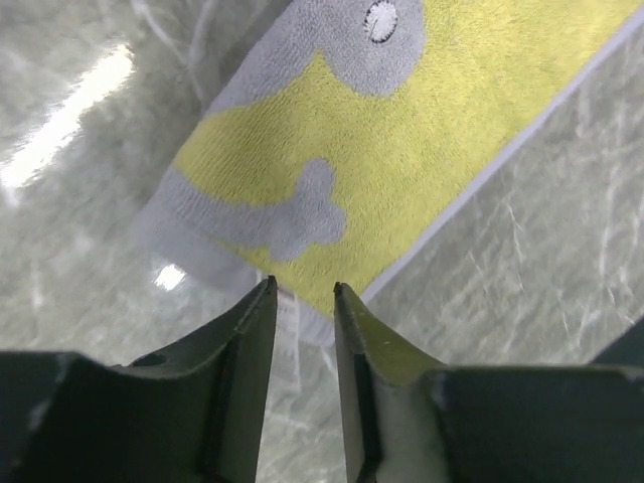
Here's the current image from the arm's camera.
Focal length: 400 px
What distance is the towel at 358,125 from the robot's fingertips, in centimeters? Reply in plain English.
The gap is 7.6cm.
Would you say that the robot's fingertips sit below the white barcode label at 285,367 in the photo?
No.
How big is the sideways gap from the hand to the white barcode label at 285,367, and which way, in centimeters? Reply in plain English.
1.4cm left or so.
